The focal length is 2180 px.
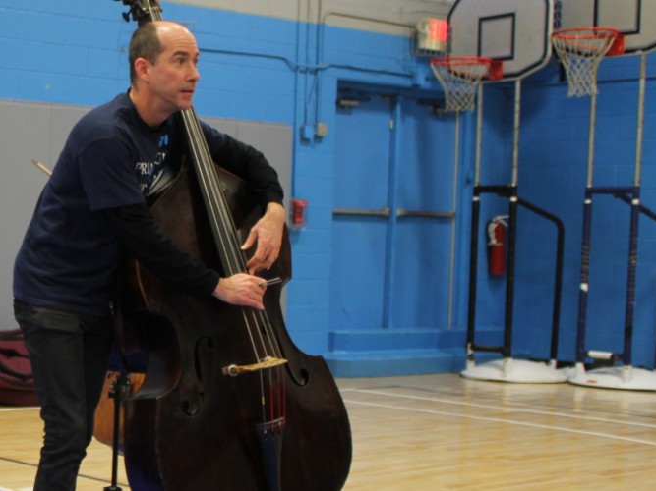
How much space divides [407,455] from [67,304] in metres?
3.97

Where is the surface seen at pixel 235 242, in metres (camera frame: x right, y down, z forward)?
(-0.22, -0.01, 5.12)

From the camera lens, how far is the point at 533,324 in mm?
15296

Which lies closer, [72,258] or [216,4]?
[72,258]

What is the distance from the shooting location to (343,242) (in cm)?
1422

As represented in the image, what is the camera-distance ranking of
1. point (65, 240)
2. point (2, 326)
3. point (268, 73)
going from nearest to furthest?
point (65, 240) → point (2, 326) → point (268, 73)

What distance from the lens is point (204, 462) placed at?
4.90 meters

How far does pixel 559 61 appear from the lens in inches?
582

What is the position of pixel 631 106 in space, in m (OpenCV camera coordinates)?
(2.00, -0.91, 14.31)

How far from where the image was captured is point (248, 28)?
42.4ft

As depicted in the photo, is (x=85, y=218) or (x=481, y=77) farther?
(x=481, y=77)

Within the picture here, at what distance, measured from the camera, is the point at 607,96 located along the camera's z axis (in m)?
14.6

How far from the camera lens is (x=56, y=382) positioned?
15.2 feet

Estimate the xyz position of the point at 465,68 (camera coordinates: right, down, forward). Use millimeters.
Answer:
(884, -1140, 13992)

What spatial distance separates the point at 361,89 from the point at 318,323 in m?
1.66

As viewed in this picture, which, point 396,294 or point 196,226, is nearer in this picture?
point 196,226

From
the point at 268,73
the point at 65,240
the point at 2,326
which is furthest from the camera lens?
the point at 268,73

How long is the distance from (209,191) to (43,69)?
644 cm

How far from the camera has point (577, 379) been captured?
44.4ft

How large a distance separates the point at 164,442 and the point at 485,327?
10.7 metres

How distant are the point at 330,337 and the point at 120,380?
28.2 ft

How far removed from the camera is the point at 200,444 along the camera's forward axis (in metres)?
4.89

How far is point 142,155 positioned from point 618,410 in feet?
22.8
